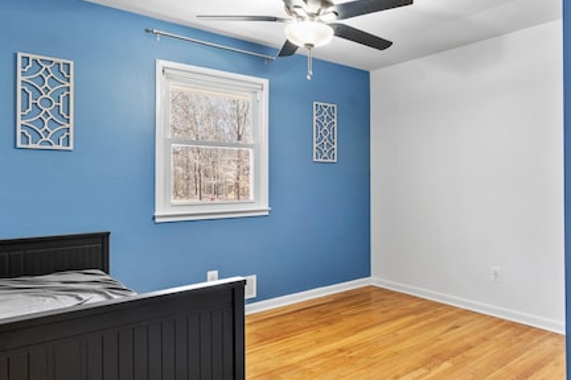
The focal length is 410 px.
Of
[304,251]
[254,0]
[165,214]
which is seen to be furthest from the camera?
[304,251]

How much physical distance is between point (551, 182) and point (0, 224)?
373 cm

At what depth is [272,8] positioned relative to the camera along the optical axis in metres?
2.92

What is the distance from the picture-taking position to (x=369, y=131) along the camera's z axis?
4515 millimetres

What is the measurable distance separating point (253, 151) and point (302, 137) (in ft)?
1.76

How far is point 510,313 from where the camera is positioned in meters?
3.19

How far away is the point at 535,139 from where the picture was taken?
9.83 ft

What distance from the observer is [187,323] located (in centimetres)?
142

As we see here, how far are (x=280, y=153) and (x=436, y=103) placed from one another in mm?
1570

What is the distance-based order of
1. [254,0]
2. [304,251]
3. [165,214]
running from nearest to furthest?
1. [254,0]
2. [165,214]
3. [304,251]

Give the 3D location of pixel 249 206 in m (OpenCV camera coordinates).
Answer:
(-0.30, 0.14, 3.70)

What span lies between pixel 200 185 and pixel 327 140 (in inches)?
53.6

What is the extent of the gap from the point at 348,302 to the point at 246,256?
1067mm

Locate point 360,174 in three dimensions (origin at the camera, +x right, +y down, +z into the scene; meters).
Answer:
(0.83, -0.17, 4.45)

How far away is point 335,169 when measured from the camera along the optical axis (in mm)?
4234

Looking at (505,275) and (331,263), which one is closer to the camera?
(505,275)

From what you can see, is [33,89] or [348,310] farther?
[348,310]

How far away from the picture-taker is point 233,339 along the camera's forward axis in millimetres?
1510

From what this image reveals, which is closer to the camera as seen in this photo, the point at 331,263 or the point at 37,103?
the point at 37,103

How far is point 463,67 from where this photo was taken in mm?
3532

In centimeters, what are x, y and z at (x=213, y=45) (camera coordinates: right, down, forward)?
(-57, -118, 344)

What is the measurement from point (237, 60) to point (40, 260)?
207cm

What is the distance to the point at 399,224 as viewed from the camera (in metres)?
4.20
